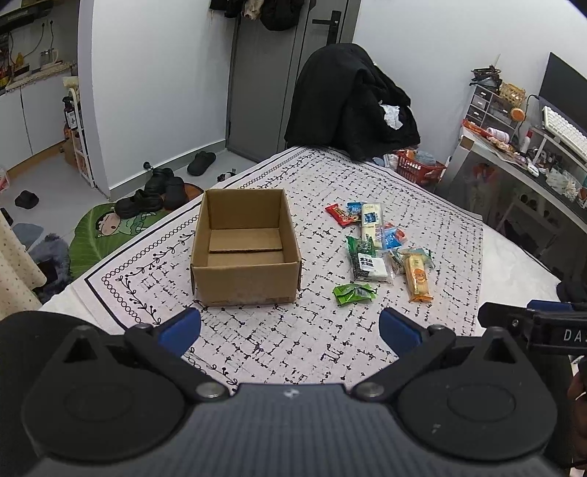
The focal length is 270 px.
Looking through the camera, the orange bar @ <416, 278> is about 46 cm away.
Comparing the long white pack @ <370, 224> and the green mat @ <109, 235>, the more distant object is the green mat.
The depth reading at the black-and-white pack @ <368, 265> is 47 cm.
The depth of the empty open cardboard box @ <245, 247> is 51 cm.
